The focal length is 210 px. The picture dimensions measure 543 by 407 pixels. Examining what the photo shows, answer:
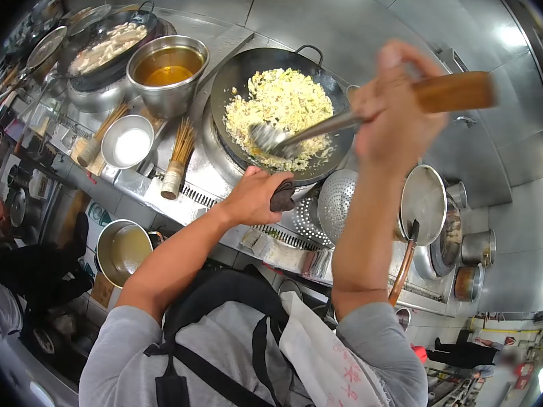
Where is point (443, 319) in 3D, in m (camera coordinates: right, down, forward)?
(2.344, 1.587, 1.787)

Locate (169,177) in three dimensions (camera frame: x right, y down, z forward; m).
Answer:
(-0.281, -0.073, 0.527)

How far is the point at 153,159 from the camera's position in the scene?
62.0 cm

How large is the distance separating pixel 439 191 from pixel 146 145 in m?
1.053

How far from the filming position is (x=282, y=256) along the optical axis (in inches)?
24.28

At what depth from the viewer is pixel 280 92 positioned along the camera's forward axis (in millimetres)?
622

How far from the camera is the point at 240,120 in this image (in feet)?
1.808

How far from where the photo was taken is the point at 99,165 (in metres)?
0.494

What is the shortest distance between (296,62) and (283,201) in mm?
529

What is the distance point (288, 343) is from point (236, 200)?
27.2 cm

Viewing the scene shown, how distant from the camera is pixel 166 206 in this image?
553mm

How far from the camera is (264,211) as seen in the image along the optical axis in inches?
15.77

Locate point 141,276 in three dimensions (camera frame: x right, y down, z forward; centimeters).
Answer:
(-20.8, 11.3, 27.0)

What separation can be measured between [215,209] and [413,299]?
0.997 metres

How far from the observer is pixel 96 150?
1.546ft

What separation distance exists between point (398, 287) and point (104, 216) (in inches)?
66.84

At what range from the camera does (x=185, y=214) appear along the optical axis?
1.866ft
